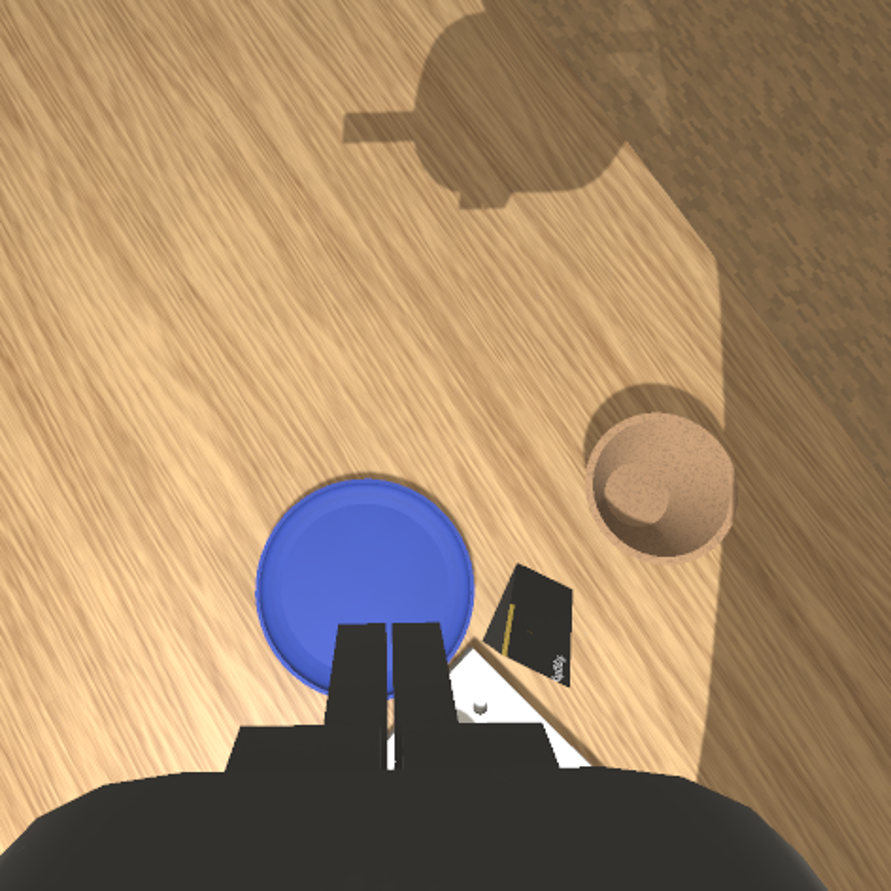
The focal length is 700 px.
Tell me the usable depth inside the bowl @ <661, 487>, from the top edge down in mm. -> 42mm
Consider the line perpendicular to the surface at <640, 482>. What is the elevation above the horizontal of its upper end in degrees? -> 90°
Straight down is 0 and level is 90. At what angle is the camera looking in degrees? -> 12°
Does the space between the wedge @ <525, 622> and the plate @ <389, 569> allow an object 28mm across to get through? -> No
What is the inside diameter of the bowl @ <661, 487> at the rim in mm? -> 86mm
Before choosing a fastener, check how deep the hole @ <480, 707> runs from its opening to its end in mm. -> 9mm
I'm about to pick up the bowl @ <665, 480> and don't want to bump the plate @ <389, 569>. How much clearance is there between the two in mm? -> 85mm
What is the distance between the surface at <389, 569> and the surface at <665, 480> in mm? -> 199mm
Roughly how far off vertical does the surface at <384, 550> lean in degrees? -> 90°
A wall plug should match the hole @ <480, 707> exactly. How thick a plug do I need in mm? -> 10mm
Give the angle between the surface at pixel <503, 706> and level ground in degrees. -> 0°
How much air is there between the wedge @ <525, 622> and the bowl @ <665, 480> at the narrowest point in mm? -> 49mm
